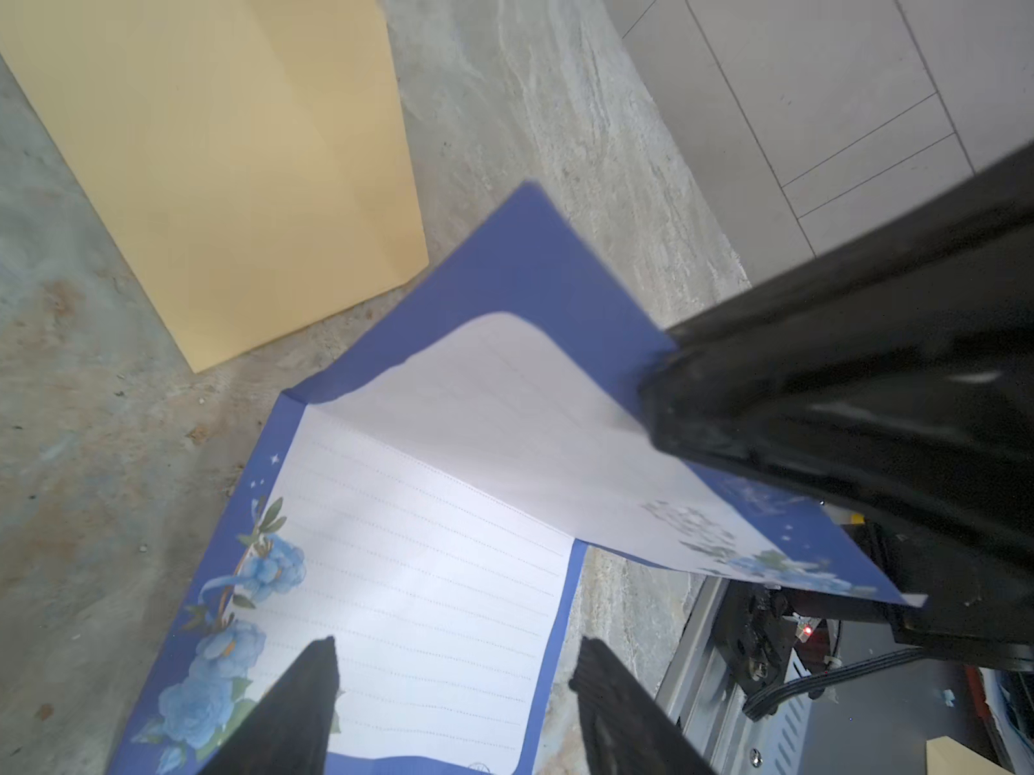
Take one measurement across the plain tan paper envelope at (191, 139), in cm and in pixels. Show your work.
True size ≈ 15.2 cm
Opposite edges: (83, 187), (389, 54)
Size in the image = √((389 − 83)² + (187 − 54)²) = 334 px
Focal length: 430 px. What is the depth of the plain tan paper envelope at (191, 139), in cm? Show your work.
Depth = focal length × true size ÷ size in the image = 430 × 15.2 ÷ 334 = 19.6 cm
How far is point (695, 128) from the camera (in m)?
0.508
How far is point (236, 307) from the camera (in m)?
0.185
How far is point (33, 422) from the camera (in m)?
0.142
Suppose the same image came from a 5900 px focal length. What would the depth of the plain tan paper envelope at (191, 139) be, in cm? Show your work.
Depth = focal length × true size ÷ size in the image = 5900 × 15.2 ÷ 334 = 268.5 cm
